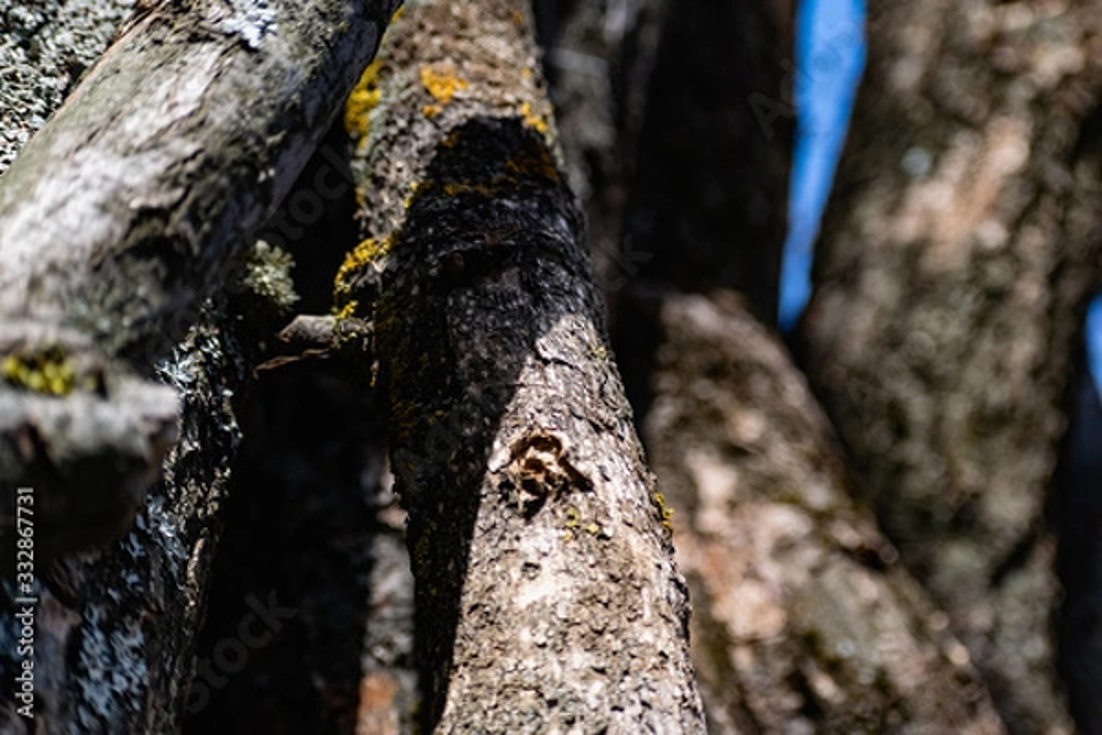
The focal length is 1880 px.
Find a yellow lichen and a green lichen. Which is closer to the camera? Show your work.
Yellow lichen: at (362, 101), depth: about 61.7 cm
Green lichen: at (270, 276), depth: about 54.9 cm
Compare the depths: 54.9 < 61.7
Answer: green lichen
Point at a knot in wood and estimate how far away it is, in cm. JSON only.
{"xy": [542, 471], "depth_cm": 48.3}
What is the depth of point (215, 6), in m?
0.435
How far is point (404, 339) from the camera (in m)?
0.525
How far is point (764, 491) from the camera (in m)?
0.768
